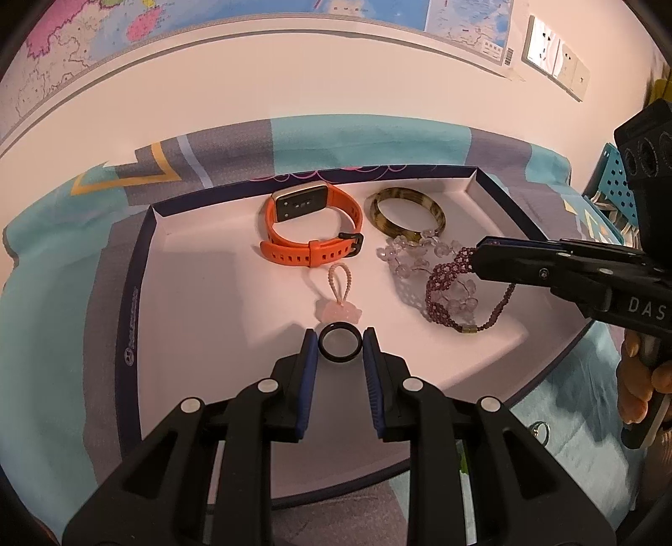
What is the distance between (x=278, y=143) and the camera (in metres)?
0.223

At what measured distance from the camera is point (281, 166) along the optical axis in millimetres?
243

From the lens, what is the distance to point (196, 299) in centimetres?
13.8

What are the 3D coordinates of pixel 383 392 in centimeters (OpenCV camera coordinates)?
(1.5, 4.0, 7.7)

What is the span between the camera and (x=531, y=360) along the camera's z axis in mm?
130

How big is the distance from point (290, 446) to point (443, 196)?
236 millimetres

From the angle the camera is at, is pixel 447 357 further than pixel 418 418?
Yes

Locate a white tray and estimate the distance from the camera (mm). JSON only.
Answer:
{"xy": [202, 268], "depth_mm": 152}

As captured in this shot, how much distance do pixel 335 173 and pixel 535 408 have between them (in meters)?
0.219

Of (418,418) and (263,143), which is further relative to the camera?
(263,143)

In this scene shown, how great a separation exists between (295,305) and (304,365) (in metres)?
0.054

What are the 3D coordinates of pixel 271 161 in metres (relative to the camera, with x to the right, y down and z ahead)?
(-0.066, -0.109, 0.234)

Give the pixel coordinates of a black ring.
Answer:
(339, 343)

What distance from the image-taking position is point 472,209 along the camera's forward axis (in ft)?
0.732

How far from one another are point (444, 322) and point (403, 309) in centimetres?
2.7

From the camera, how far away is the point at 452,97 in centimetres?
24.6

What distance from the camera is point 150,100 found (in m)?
0.155

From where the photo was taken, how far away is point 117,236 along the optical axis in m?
0.162

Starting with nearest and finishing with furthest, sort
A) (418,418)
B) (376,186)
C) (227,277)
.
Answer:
(418,418) < (227,277) < (376,186)
